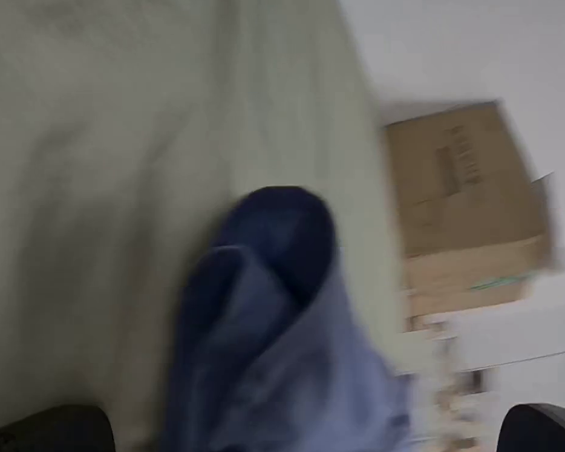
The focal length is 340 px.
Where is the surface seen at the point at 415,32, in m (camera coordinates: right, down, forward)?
(0.414, -0.632, 0.947)

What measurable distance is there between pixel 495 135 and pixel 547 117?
367 mm

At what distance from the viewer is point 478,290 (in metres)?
1.11

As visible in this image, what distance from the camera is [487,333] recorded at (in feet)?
9.21

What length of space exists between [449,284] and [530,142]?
0.81 metres

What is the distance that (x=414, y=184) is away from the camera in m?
1.10

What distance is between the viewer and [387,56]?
3.406 feet

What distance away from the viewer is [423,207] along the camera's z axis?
3.408 ft

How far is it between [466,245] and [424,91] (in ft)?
1.98

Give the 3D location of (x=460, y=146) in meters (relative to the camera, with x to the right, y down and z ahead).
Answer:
(0.630, -0.293, 1.103)

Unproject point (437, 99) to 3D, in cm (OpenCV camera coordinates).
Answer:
(57.7, -48.8, 116.3)

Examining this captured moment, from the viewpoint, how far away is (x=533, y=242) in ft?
2.72

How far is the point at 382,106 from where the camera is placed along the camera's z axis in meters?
1.22

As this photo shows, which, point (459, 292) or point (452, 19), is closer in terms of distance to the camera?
point (452, 19)

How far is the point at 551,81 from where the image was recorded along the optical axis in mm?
978

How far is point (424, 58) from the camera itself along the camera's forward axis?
40.39 inches

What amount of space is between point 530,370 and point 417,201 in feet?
9.38

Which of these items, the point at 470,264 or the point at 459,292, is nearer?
the point at 470,264

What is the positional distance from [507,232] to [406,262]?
325 mm

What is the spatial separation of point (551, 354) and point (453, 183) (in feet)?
9.41

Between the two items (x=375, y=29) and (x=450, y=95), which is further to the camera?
(x=450, y=95)
